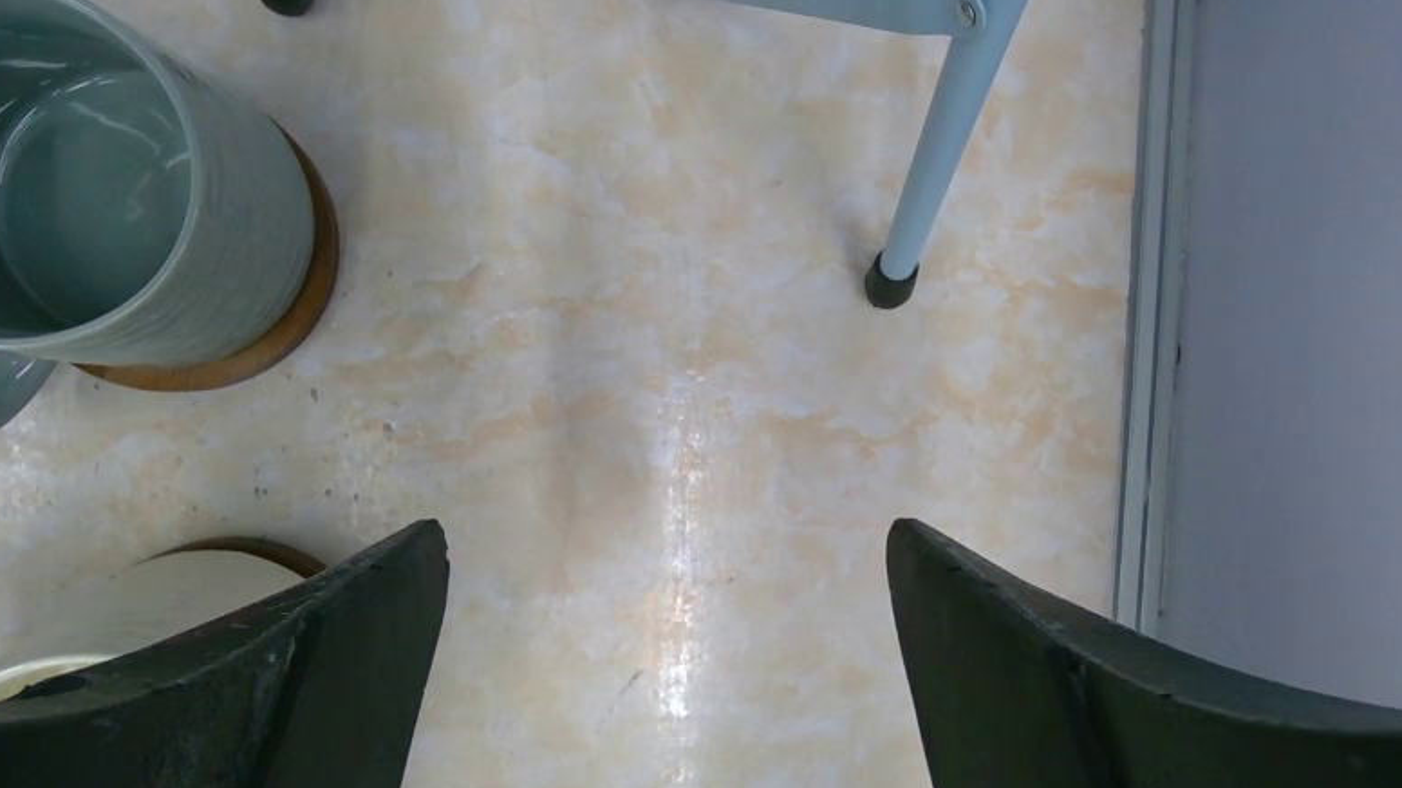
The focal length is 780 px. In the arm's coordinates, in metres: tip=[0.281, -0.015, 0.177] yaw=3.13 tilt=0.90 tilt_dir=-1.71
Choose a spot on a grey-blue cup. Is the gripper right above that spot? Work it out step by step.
Grey-blue cup: pixel (120, 215)
Going straight down, the gripper lands at: (603, 483)
Offset right in the picture ≈ -0.168 m
Offset up in the picture ≈ 0.092 m
Picture right, in the arm's axes = (cos(yaw), sin(yaw)) = (cos(3.13), sin(3.13)) = (-1.000, 0.012)
Picture up, in the arm's axes = (-sin(yaw), cos(yaw)) = (-0.012, -1.000)
Move = offset right × picture right + offset up × picture up = -0.168 × (-1.000, 0.012) + 0.092 × (-0.012, -1.000) = (0.167, -0.094) m
New position = tip + move = (0.281, -0.015) + (0.167, -0.094) = (0.448, -0.109) m
Distance to move = √(0.167² + (-0.094)²) = 0.192 m
Lined up (within 0.02 m)? 0.192 ≥ 0.02, so no
